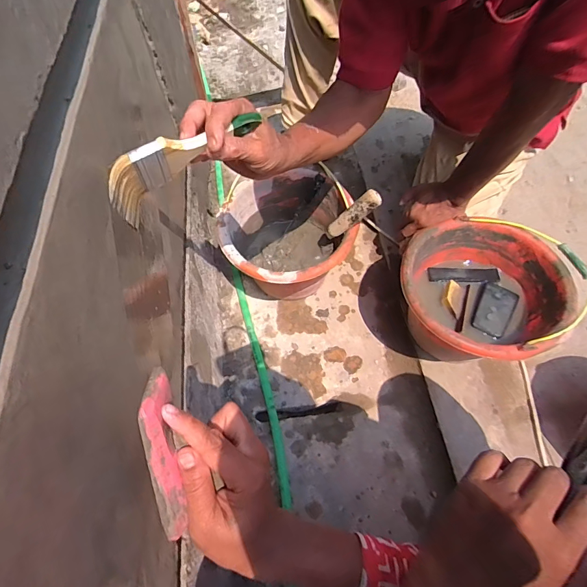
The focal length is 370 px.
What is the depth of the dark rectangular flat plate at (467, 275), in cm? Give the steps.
Edges: (427, 274), (499, 276)
Actual size ≈ 14.7 cm
Apparent size = √((499 − 427)² + (276 − 274)²) = 72 px
Depth = focal length × actual size / apparent size = 370 × 14.7 / 72 = 75.5 cm
